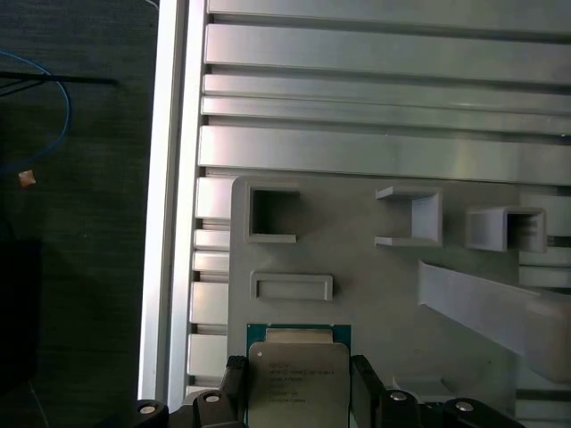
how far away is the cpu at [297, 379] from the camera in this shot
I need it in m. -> About 0.140m from the camera.
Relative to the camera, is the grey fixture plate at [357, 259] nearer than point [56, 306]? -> yes
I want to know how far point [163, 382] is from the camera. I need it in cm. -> Depth: 26.7cm.
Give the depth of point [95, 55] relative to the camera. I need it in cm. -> I'd say 112.1cm.
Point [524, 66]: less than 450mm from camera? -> yes
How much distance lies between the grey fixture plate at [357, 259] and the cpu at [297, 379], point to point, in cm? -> My estimate is 13.5cm.
